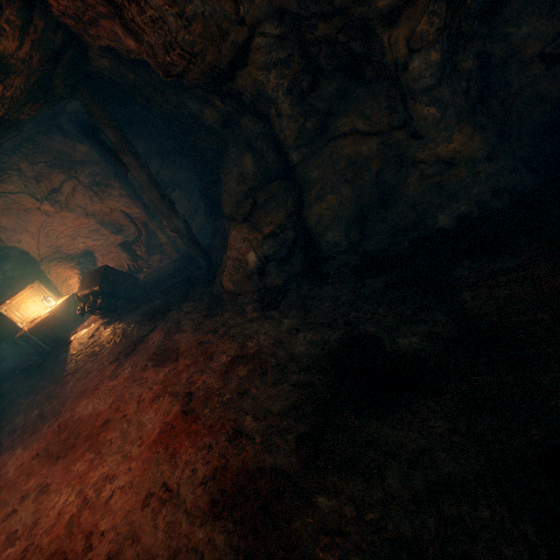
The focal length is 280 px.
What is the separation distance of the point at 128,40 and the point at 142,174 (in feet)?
8.70

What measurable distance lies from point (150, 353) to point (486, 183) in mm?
5903

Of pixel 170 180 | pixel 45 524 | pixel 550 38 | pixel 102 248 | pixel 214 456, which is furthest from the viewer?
pixel 102 248

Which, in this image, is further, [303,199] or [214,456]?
[303,199]

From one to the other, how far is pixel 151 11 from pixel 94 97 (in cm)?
304

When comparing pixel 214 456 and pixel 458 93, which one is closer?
pixel 214 456

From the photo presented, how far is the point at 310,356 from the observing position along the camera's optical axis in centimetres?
322

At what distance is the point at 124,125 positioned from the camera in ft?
26.2

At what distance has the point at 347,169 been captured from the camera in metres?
4.66

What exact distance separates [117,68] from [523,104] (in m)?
6.74

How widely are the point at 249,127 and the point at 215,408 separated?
4846 millimetres

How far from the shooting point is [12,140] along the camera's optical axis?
793 cm

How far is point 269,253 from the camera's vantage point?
4.71 m

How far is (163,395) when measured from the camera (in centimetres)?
386

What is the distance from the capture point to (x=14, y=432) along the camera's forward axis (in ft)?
17.1

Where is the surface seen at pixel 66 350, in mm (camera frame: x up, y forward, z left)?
(-1944, 7727, 5904)

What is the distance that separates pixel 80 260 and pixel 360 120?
11.5 meters

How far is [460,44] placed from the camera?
3543 mm

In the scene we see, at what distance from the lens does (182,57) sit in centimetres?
361

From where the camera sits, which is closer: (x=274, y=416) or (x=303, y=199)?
(x=274, y=416)

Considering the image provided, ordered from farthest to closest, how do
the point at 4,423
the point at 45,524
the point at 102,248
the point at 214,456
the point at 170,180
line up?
the point at 102,248
the point at 170,180
the point at 4,423
the point at 45,524
the point at 214,456

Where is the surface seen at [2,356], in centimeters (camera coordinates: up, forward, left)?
(-272, 996, 988)

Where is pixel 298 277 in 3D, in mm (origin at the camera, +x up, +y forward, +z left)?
(38, 4816, -324)
